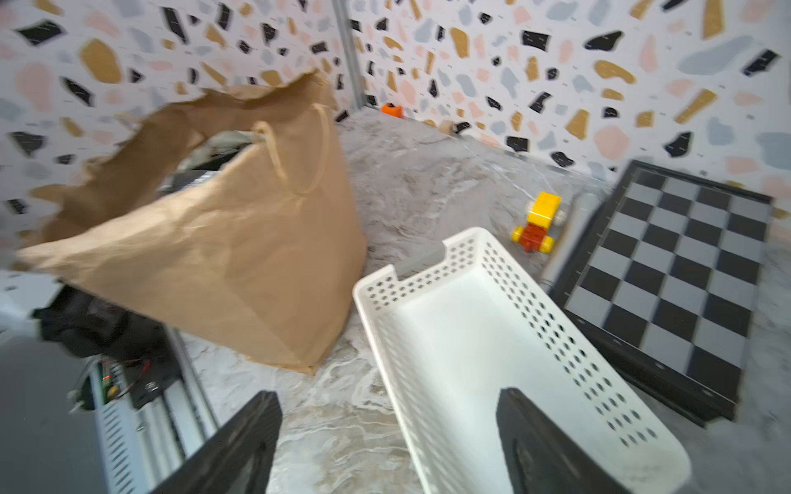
> which closer to fingertip, the chessboard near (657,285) or the brown bag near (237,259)
the brown bag
> The white perforated basket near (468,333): left or right of the hand?
right
> How far forward along the tool axis does the yellow-and-red toy near (528,235) sit relative to the gripper's fingertips? No need to be exact.
approximately 34 cm
> Give the lateral move that would center the gripper on the yellow-and-red toy near (528,235). No need to be exact.
right 22 cm
> Advance the TCP 14 cm along its approach direction: would it remain short of the white perforated basket?
yes
